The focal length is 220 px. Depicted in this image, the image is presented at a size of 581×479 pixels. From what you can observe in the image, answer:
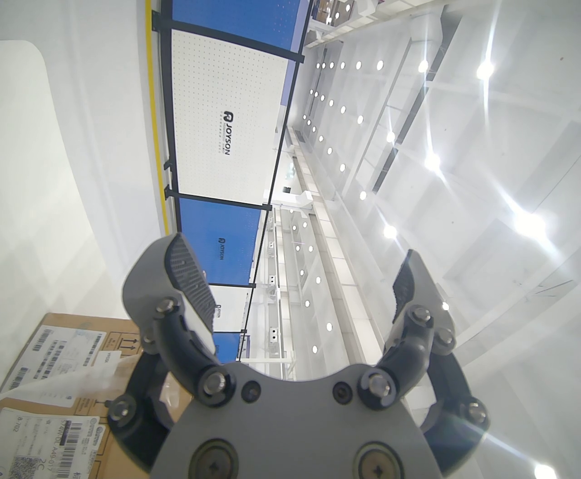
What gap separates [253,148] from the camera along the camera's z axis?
86.85 inches

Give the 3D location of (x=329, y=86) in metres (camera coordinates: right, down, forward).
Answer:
(1.237, -5.915, 8.264)

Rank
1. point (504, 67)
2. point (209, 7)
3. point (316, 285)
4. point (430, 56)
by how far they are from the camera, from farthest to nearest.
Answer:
point (316, 285)
point (430, 56)
point (504, 67)
point (209, 7)

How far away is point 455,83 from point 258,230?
15.895ft

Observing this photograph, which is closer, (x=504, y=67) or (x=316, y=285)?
(x=504, y=67)

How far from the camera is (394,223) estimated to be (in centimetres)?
533.4

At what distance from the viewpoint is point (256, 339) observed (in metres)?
6.615

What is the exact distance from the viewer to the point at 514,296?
12.024ft

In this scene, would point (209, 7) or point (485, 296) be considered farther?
point (485, 296)

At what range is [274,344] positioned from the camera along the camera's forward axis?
21.777 feet

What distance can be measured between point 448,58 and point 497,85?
4.552 ft

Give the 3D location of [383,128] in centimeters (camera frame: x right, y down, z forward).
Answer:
(229.3, -295.9, 571.5)

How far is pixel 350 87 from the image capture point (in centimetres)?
703.4

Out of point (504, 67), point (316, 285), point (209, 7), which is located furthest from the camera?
point (316, 285)

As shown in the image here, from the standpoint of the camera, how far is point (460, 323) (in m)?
3.946

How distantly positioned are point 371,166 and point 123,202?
19.283 feet

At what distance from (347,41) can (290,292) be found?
9134mm

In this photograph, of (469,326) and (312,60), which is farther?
(312,60)

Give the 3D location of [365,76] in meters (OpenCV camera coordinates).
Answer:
(2.061, -4.948, 6.429)

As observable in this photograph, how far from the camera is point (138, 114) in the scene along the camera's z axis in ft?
5.113

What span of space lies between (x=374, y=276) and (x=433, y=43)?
18.583 feet

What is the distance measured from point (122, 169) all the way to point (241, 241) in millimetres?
1558

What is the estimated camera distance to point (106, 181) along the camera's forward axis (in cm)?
134.0
